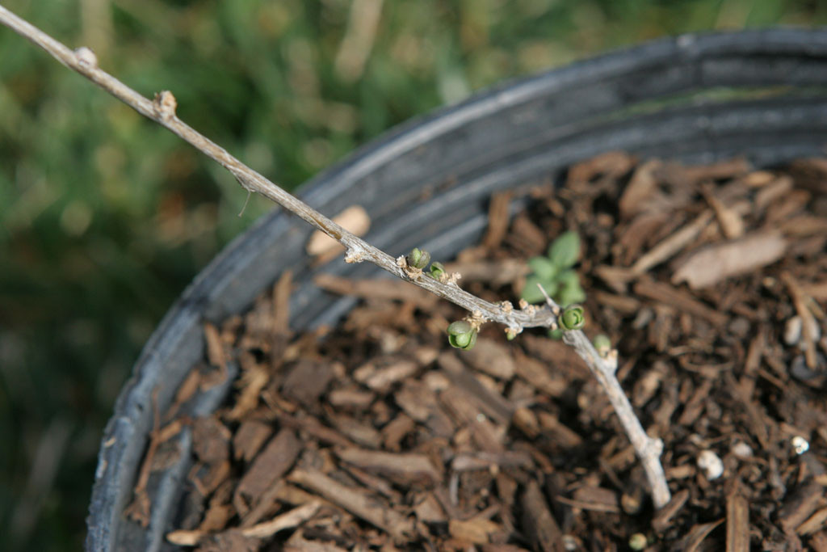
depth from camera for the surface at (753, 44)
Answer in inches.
9.7 inches.
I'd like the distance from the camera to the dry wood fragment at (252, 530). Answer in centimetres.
22.6 centimetres.
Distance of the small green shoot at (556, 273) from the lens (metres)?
0.238 metres.
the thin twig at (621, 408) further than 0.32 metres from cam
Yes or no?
No.
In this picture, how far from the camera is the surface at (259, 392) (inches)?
9.7 inches.
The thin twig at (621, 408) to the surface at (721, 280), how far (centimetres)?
5.5 centimetres.
